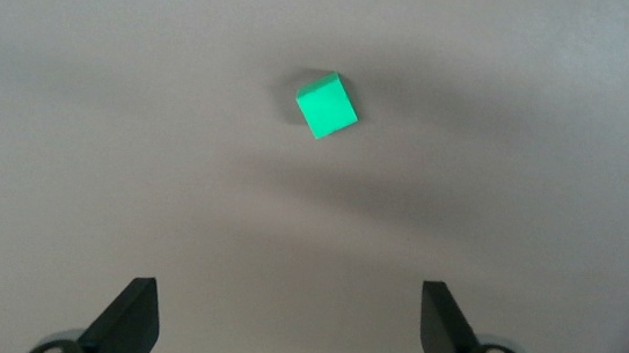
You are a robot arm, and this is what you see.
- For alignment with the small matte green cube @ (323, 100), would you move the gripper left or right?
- right
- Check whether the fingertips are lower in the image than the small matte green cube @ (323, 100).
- yes
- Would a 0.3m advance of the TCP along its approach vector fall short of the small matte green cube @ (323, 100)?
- no
